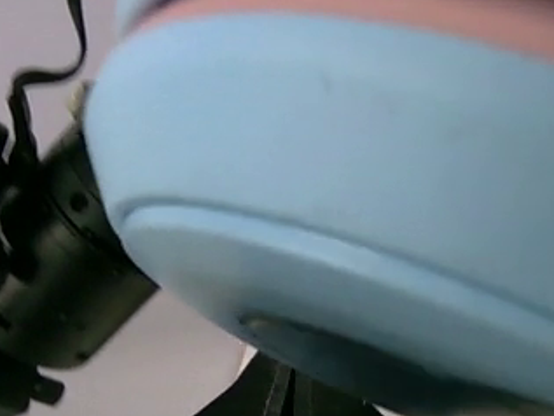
**how far is the spot at pixel (103, 273) from the spot at pixel (240, 203) in real life
(Unit: cm)**
Roughly 15.1 centimeters.

**What's the distance to the spot at pixel (158, 334) from the camera position? (Unit: cm)**
About 74.3 centimeters from the camera.

**Camera-to-spot at pixel (102, 291) range? (Unit: cm)**
21.1 centimeters or so.

**Determine the distance from the spot at pixel (158, 334) to the spot at pixel (102, 291). (Unit: cm)**
Best guess: 54.9 centimeters.

**I need to know if the spot at pixel (103, 273) is closer than 9.3 centimeters to the camera.**
No.

**Are the camera and the spot at pixel (90, 399) more than 100 centimeters apart?**
No.

**Report the point-to-point distance between the spot at pixel (226, 208) and the spot at pixel (90, 399). (Unit: cm)**
Approximately 73.0 centimeters.

